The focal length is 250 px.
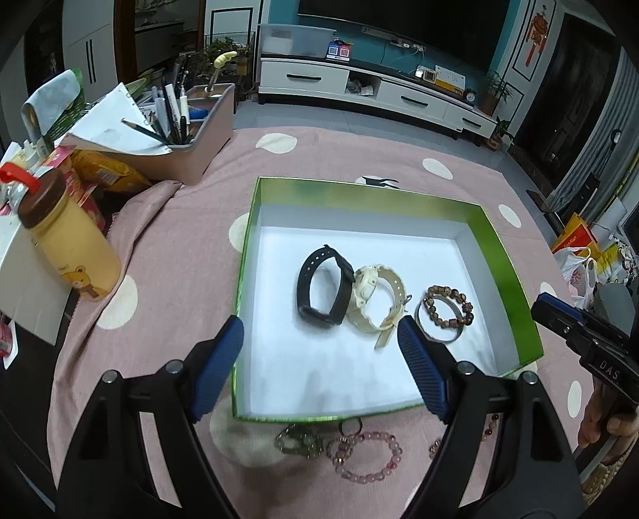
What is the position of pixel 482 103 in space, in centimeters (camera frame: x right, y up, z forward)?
(153.5, 140.8, 160.3)

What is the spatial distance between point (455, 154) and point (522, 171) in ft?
3.980

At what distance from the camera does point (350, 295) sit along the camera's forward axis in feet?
0.692

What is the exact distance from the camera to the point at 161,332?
190 millimetres

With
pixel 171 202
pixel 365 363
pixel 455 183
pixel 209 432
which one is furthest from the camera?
pixel 455 183

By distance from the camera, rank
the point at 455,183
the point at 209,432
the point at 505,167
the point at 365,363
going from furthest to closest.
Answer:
the point at 505,167 → the point at 455,183 → the point at 365,363 → the point at 209,432

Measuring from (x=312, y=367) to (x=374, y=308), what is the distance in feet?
0.288

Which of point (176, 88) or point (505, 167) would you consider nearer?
point (176, 88)

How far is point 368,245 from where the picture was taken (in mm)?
289

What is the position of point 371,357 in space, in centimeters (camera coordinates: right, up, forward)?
(4.8, -9.8, 21.2)

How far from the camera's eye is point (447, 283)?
0.905ft

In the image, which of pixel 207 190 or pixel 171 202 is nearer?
pixel 171 202

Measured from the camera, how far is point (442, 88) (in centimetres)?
153.4

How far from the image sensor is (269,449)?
5.90 inches

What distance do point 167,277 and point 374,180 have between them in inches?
12.92

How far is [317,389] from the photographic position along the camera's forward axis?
188 millimetres

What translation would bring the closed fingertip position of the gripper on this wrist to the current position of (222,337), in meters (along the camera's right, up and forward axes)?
(-0.040, 0.000, -0.038)

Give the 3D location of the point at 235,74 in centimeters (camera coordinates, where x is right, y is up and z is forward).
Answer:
(-61.1, 130.7, 136.3)

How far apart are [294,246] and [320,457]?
0.708 feet

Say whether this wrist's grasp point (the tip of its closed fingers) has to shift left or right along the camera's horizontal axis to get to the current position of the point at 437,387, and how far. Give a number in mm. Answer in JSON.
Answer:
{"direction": "right", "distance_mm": 40}

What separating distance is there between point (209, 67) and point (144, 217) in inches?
67.95

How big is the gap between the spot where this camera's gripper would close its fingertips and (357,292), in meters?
0.087

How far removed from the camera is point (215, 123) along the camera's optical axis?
0.314 m

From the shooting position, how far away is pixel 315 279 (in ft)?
0.827

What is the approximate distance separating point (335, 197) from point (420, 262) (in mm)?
134

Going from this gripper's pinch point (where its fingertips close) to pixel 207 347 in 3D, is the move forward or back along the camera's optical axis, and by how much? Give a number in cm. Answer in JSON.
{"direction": "back", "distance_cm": 4.7}

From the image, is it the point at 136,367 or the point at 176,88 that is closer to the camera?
the point at 136,367
